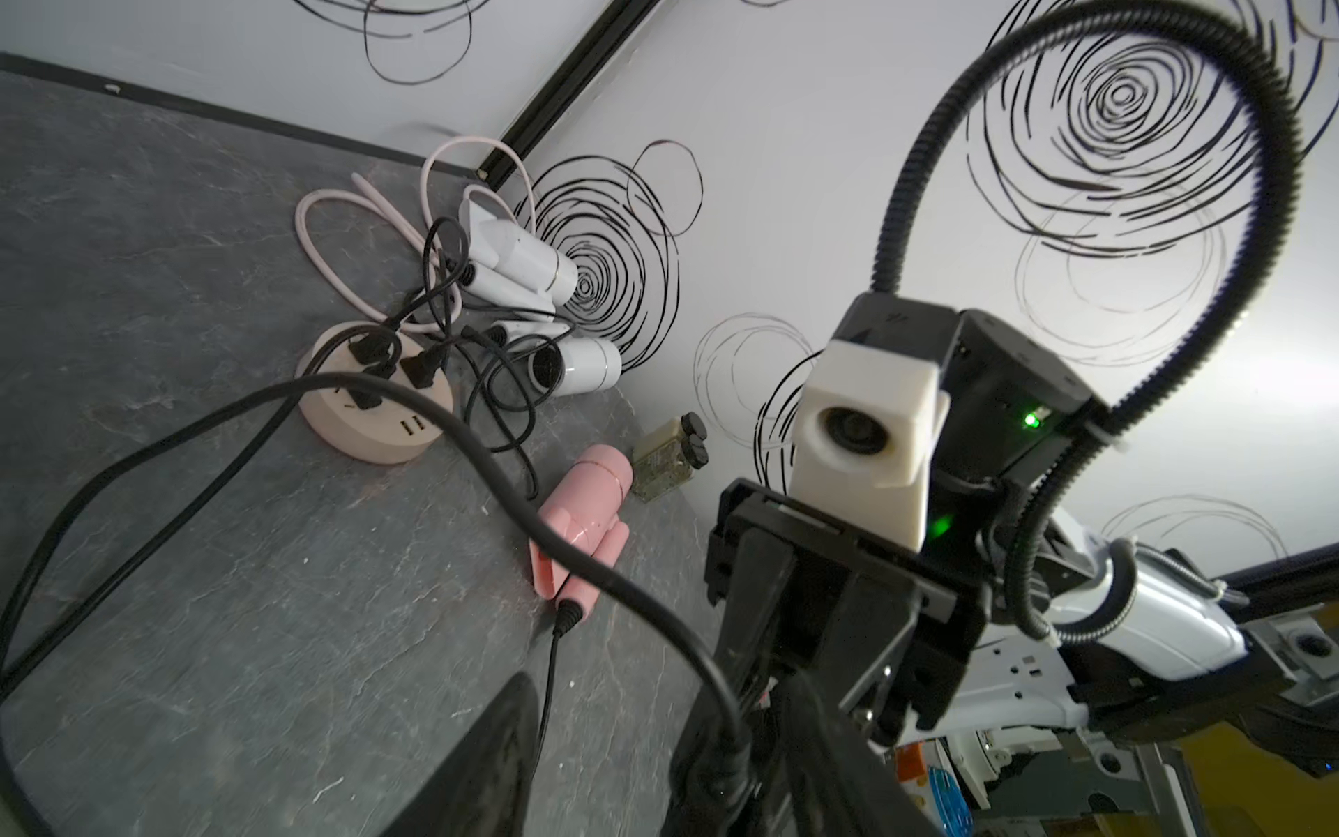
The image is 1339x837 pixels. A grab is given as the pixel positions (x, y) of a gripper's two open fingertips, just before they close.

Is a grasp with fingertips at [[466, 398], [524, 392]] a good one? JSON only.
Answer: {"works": true}

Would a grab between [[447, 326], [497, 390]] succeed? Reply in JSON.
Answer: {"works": true}

